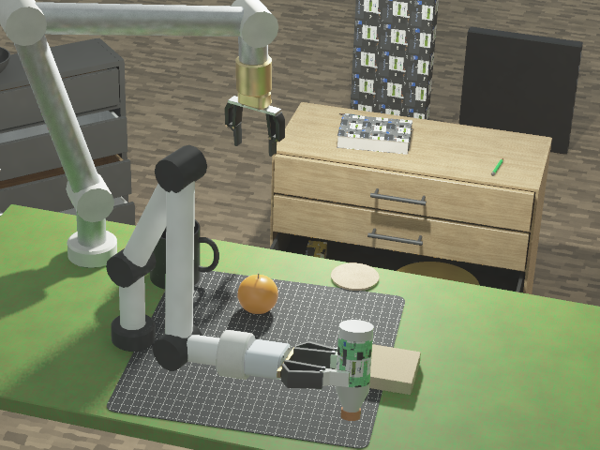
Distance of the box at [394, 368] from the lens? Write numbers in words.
Two hundred forty-two centimetres
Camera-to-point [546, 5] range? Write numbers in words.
Five hundred ninety-six centimetres
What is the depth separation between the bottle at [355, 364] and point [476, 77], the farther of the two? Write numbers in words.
Two hundred fifty-nine centimetres
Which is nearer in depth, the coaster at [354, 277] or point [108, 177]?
The coaster at [354, 277]
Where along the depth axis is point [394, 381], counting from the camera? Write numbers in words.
Two hundred thirty-nine centimetres
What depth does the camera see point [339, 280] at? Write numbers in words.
Two hundred sixty-eight centimetres
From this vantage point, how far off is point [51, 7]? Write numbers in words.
Two hundred forty-six centimetres
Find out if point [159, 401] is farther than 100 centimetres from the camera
Yes
